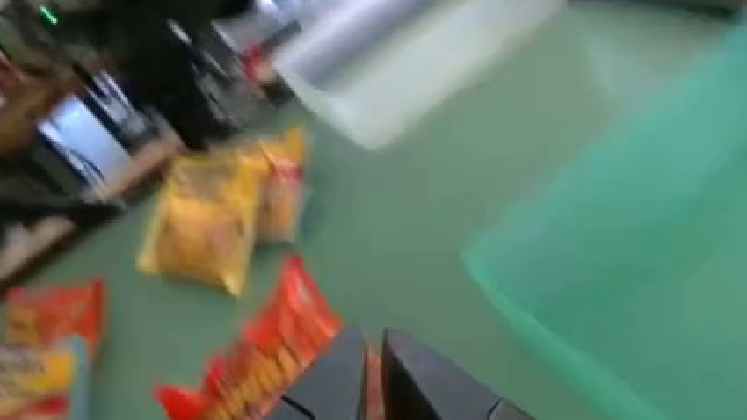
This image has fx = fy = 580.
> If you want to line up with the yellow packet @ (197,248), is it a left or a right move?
left
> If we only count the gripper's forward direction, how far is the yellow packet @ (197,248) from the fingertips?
about 38 cm
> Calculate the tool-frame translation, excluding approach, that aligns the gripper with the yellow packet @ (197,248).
left: 13 cm, down: 11 cm
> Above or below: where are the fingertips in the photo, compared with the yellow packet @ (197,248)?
below
